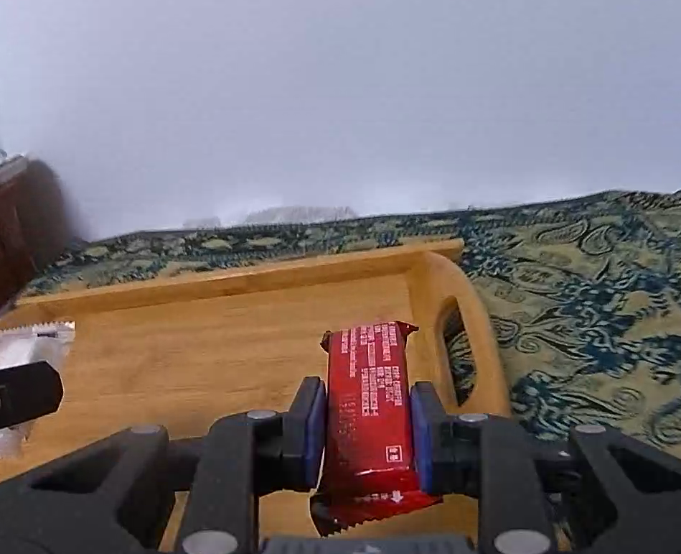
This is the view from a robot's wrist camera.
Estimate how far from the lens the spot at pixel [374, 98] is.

approx. 55 cm

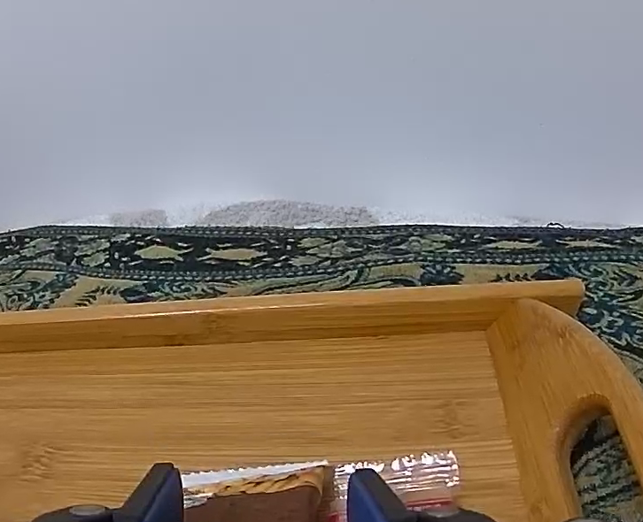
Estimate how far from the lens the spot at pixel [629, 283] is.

approx. 33 cm

